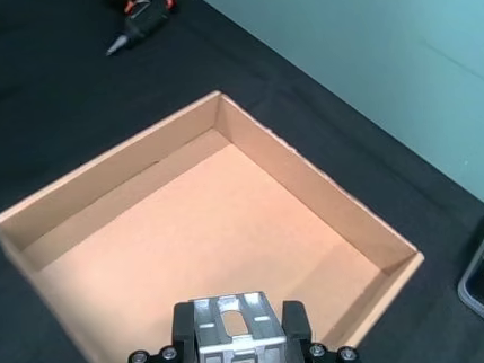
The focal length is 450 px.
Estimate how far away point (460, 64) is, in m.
0.616
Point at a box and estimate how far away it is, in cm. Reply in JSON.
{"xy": [202, 206], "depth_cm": 34.5}
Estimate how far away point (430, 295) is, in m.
0.329
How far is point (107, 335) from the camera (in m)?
0.275
